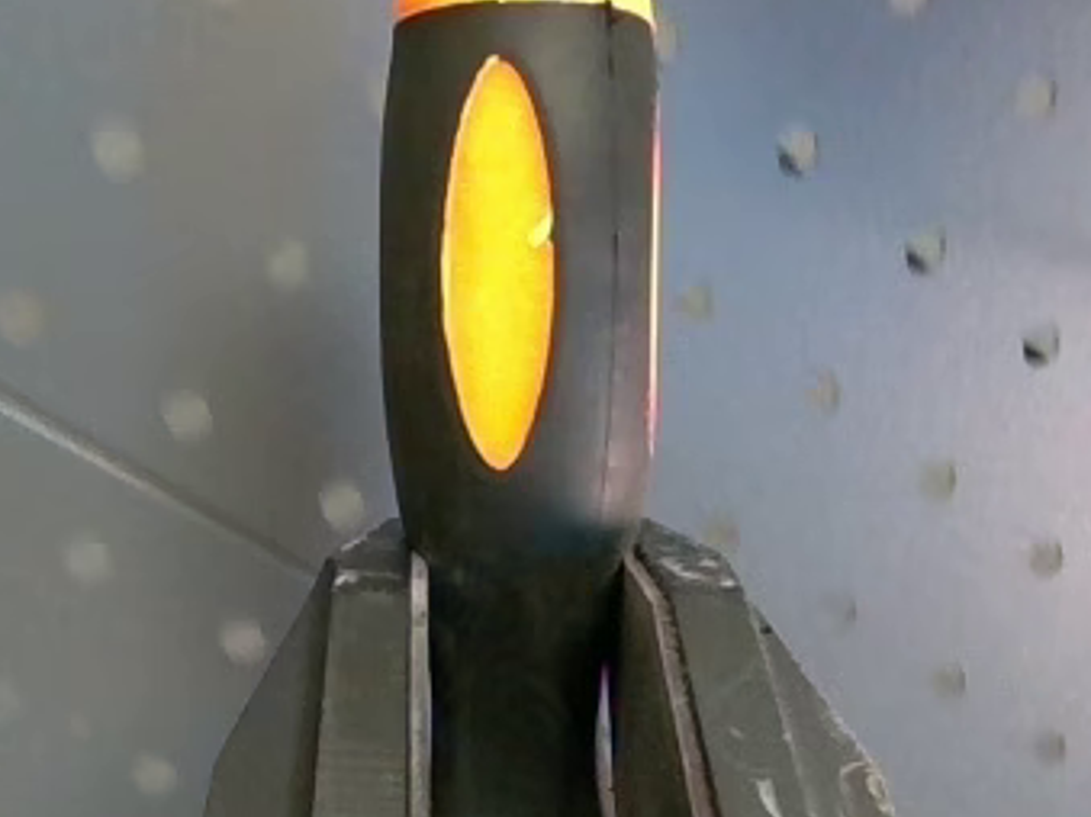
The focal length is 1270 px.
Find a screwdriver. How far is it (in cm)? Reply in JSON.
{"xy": [519, 146], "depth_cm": 10.2}
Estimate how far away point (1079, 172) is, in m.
0.18
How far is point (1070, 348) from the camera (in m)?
0.19
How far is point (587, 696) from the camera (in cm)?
11.4
